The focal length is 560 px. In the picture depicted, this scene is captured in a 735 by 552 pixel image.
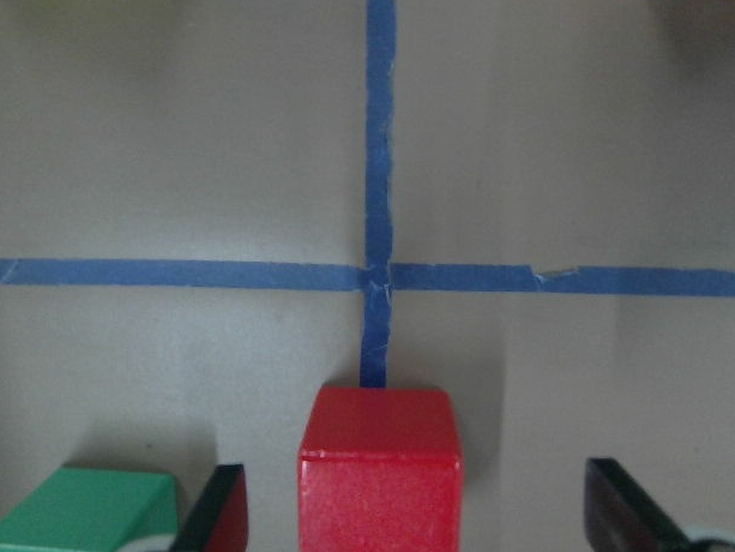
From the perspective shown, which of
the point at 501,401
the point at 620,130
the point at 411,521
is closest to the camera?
the point at 411,521

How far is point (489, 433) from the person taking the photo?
212 mm

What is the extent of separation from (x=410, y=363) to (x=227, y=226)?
0.275ft

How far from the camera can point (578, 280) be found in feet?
0.647

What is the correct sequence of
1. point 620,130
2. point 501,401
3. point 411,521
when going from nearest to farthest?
point 411,521, point 620,130, point 501,401

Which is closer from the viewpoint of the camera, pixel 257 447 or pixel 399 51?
pixel 399 51

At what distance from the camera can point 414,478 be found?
0.163m

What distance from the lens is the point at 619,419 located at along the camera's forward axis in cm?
20.7

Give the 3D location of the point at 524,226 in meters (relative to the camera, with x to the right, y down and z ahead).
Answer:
(0.055, -0.017, 0.194)

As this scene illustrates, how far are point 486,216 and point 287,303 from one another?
0.257 ft

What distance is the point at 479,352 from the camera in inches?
8.08

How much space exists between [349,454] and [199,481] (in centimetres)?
9.0

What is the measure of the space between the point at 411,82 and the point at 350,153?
0.031 m

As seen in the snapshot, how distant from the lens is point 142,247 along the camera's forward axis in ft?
0.673

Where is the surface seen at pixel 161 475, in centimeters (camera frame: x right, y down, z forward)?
(-8.1, 7.9, 22.1)

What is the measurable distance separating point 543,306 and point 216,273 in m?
0.119

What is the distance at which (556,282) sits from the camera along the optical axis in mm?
198

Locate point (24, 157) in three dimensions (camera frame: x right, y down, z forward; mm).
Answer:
(-124, -43, 201)

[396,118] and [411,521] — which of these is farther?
[396,118]

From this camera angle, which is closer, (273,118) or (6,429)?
(273,118)

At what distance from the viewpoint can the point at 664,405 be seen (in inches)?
8.06

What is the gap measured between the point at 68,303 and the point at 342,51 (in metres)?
0.137

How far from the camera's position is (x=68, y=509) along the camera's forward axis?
0.199 meters
